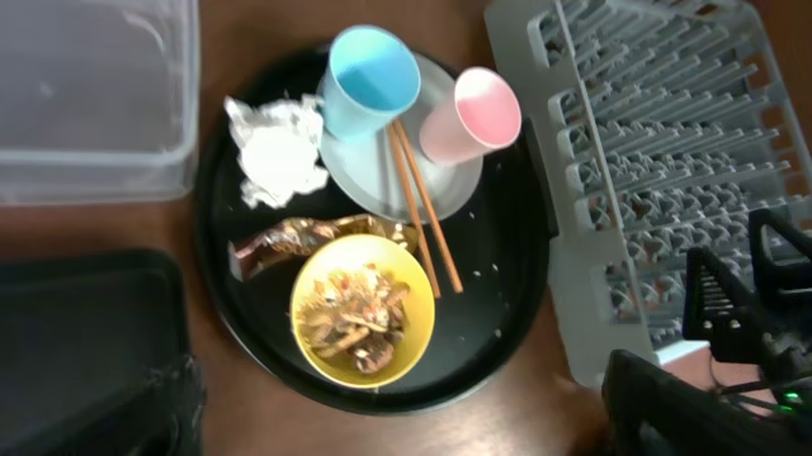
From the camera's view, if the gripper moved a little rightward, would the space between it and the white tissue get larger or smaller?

Larger.

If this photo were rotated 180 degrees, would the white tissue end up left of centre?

No.

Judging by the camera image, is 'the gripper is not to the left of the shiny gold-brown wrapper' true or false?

True.

